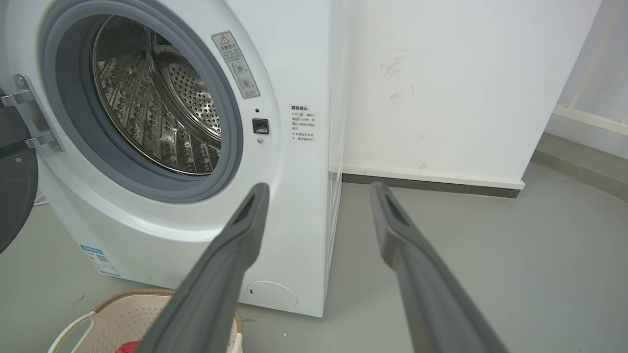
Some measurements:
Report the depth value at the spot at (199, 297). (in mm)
That's 61 mm.
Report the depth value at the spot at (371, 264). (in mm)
That's 734 mm.
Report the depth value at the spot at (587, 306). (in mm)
That's 613 mm.
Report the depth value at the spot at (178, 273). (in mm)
That's 584 mm.
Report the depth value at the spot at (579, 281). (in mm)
That's 673 mm.
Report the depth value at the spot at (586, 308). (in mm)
That's 609 mm.
